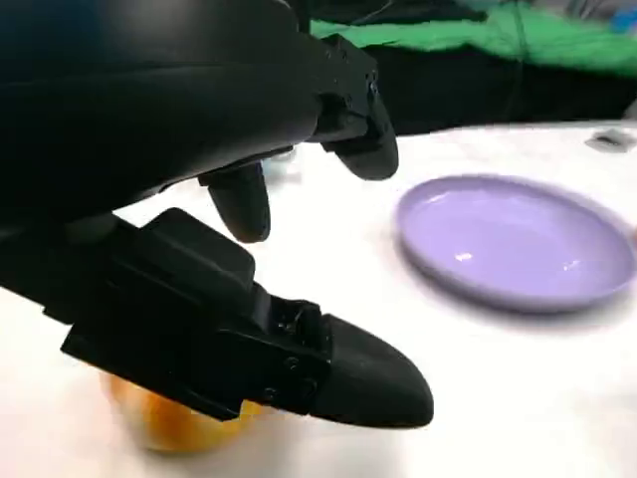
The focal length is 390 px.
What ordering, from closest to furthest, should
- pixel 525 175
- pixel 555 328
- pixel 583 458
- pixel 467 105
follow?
pixel 583 458, pixel 555 328, pixel 525 175, pixel 467 105

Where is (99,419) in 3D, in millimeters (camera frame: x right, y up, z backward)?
(-129, -104, -223)

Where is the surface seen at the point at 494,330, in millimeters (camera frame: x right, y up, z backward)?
(120, -63, -275)

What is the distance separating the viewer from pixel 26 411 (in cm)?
22.8

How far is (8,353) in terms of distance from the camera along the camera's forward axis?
26.3 centimetres

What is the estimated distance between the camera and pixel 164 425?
0.626 ft

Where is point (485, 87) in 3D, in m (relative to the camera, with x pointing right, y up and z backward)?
(0.328, 0.313, -0.793)

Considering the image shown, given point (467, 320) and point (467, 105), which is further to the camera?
point (467, 105)

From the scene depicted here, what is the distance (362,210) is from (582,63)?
2.205 feet

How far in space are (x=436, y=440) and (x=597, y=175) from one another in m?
0.432

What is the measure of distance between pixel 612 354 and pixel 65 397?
13.72 inches

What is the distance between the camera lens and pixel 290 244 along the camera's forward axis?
0.367 metres

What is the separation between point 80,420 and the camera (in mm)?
223

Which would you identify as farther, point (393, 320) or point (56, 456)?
point (393, 320)

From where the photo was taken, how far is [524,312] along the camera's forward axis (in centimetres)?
28.7

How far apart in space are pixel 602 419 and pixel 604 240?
0.576 feet

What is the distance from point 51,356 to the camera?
10.27 inches

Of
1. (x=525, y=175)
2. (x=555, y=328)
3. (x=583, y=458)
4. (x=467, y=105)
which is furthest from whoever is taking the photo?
(x=467, y=105)

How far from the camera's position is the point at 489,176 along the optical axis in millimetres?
411

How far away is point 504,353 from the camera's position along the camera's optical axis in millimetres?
258

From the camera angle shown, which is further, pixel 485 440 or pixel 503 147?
pixel 503 147

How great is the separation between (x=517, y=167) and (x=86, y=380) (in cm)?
50.8

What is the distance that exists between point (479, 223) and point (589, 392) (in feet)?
0.596
